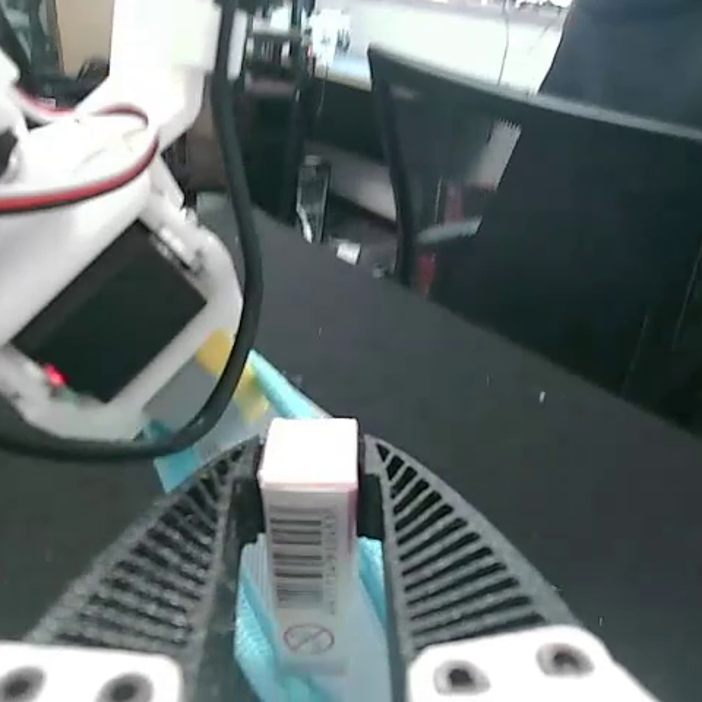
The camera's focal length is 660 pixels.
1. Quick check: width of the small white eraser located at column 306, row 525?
The real-world width of the small white eraser located at column 306, row 525 is close to 17 millimetres.
